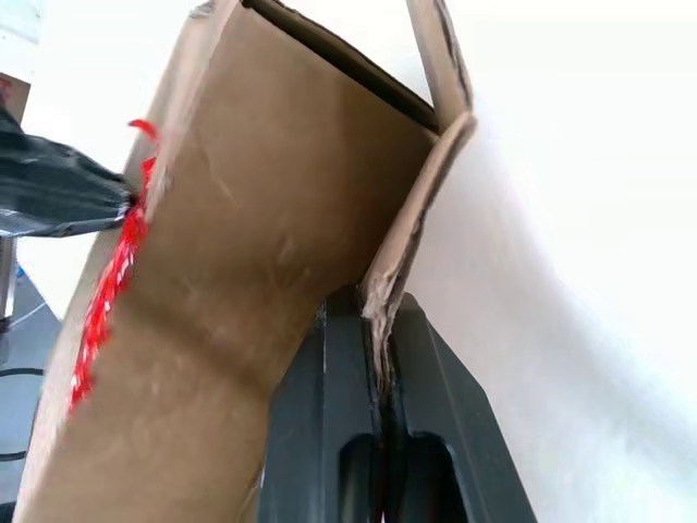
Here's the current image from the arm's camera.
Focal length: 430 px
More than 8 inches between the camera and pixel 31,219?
no
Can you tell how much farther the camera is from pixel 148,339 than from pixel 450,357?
roughly 1.1 inches
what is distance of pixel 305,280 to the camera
roughly 3.9 inches
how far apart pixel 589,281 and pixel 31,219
roughly 5.6 inches
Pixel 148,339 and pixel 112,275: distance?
roughly 0.7 inches
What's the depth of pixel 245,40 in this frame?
roughly 3.3 inches
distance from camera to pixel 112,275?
roughly 3.9 inches
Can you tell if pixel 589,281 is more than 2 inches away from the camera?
yes
